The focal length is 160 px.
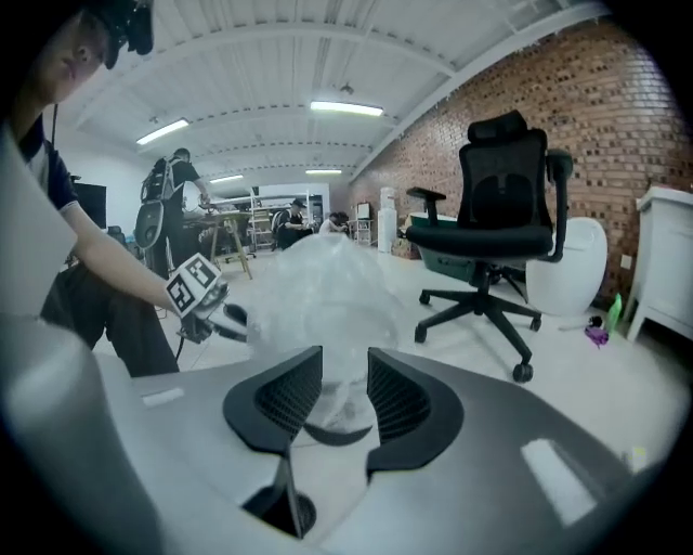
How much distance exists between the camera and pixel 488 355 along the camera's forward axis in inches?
17.96

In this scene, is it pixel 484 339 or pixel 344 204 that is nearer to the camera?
pixel 484 339

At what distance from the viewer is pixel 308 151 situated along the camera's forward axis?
4085 mm

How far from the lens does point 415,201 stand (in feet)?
8.690

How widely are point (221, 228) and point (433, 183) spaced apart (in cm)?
381.5

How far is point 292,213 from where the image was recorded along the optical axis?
278.8 centimetres

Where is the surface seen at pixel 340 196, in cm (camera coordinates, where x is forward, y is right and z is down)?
(585.3, -17.2, -283.5)

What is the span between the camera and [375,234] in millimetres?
4343

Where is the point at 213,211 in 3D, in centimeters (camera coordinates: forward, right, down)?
(128.9, -127.7, -58.4)

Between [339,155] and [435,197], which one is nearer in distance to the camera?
[435,197]

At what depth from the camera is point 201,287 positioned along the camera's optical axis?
219 mm

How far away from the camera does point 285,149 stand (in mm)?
3812

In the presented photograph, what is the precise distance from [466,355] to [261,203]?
255.53 inches

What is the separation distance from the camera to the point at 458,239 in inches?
16.73

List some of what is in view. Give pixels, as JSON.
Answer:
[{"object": "trash bag", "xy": [324, 287]}]

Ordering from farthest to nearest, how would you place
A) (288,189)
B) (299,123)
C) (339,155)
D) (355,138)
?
1. (288,189)
2. (339,155)
3. (355,138)
4. (299,123)

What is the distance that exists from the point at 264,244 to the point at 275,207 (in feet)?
4.391

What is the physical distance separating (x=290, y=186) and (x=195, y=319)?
6355 mm
